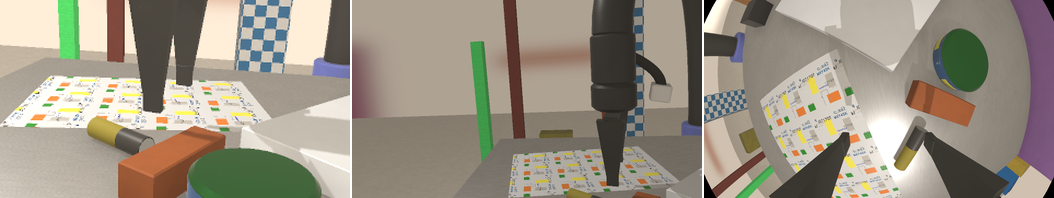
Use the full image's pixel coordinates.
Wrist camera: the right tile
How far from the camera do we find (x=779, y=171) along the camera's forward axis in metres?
0.193

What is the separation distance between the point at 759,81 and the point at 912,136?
30.9 cm

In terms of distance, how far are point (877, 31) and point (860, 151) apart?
16.7 centimetres

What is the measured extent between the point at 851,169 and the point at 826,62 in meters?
0.178

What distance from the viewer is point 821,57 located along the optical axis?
0.490ft

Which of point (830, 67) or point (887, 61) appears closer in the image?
point (887, 61)

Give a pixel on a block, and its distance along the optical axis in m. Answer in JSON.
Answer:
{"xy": [939, 103], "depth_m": 0.127}

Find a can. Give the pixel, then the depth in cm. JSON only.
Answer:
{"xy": [960, 60], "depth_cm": 11.3}

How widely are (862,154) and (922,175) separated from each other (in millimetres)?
118

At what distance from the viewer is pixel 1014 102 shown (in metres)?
0.152

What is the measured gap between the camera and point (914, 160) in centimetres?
17.2

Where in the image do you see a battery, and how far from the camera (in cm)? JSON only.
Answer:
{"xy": [910, 148], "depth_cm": 14.7}

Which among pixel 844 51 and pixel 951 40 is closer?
pixel 951 40

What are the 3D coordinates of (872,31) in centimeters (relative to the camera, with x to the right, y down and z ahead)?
(-0.8, -7.5, 11.8)

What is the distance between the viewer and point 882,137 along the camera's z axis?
0.545 feet

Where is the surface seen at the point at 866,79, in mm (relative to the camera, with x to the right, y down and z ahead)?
(-16, -26, 153)

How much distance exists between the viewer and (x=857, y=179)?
181 millimetres

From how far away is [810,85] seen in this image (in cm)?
15.6

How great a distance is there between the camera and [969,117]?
0.129 m

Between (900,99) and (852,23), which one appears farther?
(900,99)
